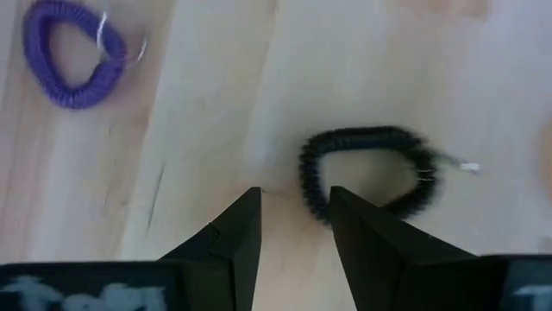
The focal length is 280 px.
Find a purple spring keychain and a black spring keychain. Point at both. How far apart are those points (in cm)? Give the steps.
Purple spring keychain: pixel (62, 14), depth ≈ 12.0 cm
Black spring keychain: pixel (392, 138), depth ≈ 10.9 cm
Offset in the image plane ≈ 14.8 cm
Depth offset = 12.0 − 10.9 = 1.1 cm
Straight-line distance = √(offset in the image plane² + depth offset²) = √(14.8² + 1.1²) = 14.8 cm
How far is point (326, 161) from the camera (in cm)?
11.8
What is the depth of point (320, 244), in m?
0.120
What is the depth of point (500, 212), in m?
0.112
